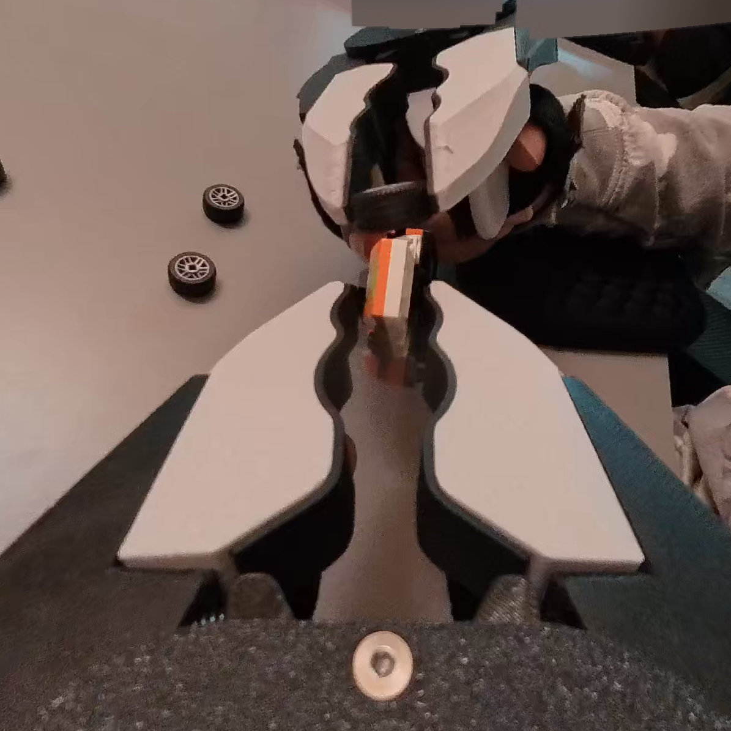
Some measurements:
The depth offset of the grey table seen at <59, 374> relative to the black wheel seen at <386, 204> is 81 mm.
Along the camera's viewing axis, pixel <41, 670> is 56 mm out.
From the camera's viewpoint, the farther of pixel <447, 180> and pixel <651, 561> is pixel <447, 180>.
The distance from the black wheel seen at <386, 204> to the grey table seen at <59, 374> is 154 mm.
The distance from the camera to pixel <161, 237> exceeds that to pixel <71, 476> by 61 mm.
The camera sees pixel <311, 82> at a depth of 186 mm.
From pixel <651, 561> to pixel <414, 121> it is 174 mm.
